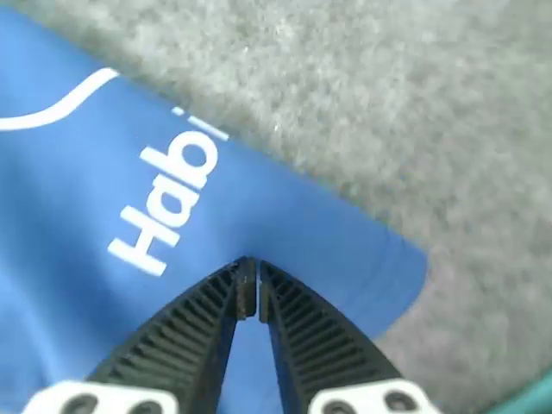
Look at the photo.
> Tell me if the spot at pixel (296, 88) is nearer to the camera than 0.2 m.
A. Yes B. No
A. Yes
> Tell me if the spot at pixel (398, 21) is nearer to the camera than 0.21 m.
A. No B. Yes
B. Yes
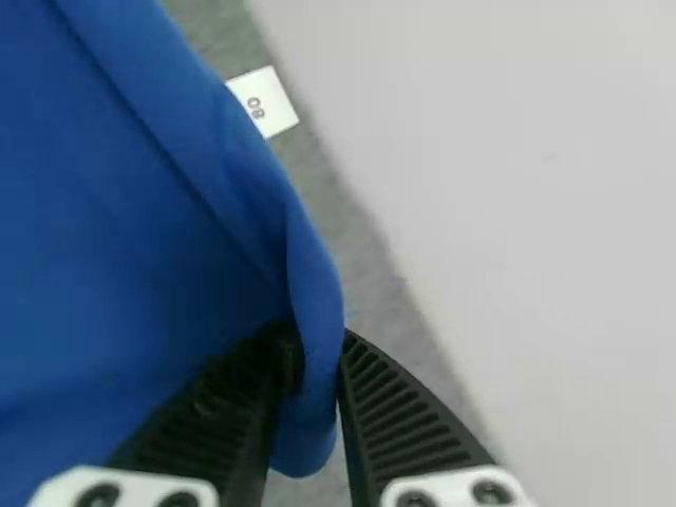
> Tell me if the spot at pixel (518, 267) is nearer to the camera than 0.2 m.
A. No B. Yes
A. No
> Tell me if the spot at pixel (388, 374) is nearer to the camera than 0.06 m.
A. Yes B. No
B. No
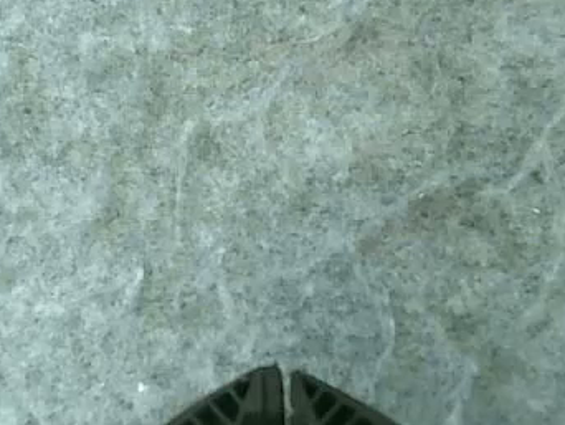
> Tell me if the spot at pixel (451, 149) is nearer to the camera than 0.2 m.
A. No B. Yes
B. Yes
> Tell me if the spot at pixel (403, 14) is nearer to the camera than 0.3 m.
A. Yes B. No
A. Yes
